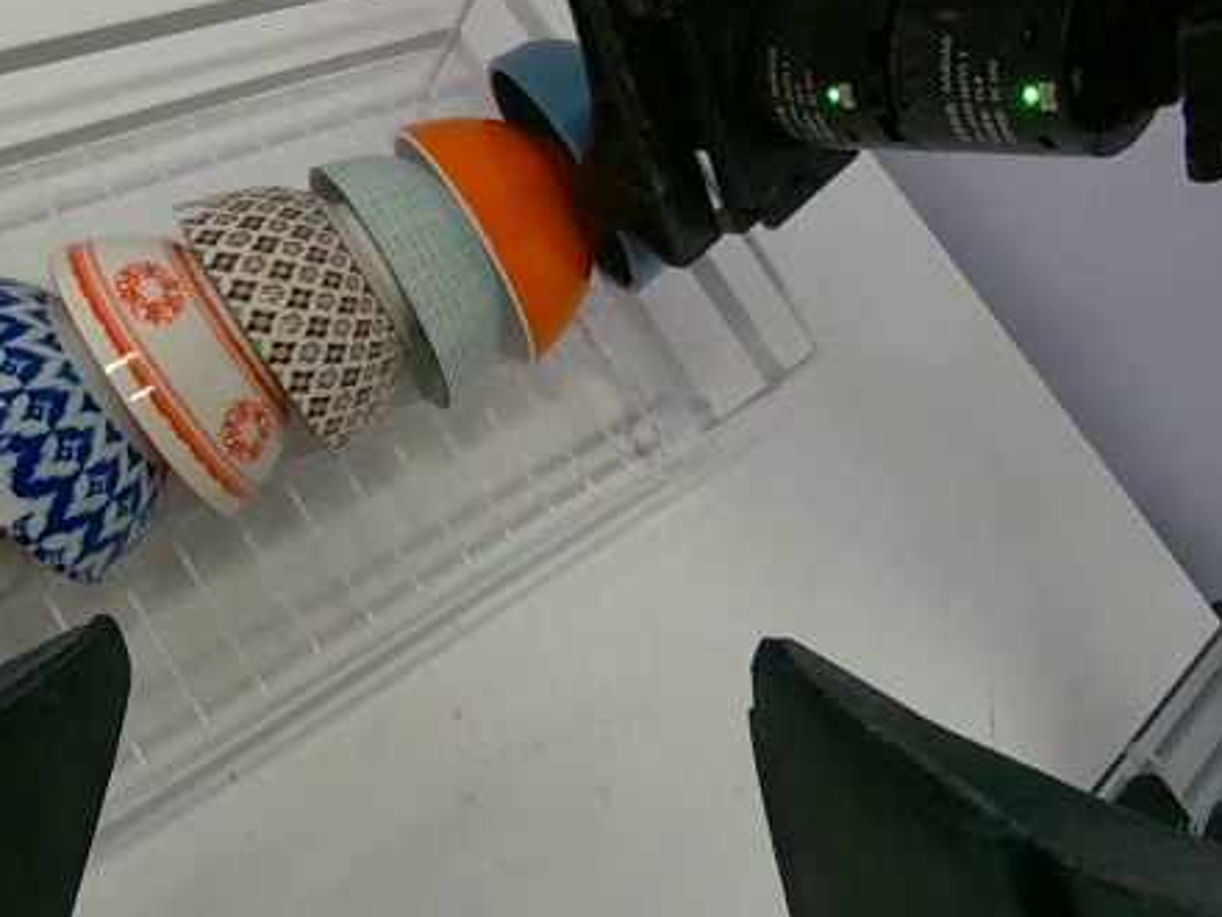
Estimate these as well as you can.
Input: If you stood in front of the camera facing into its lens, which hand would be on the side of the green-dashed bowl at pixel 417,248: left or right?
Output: right
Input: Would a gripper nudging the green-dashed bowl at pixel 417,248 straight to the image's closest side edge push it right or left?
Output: left
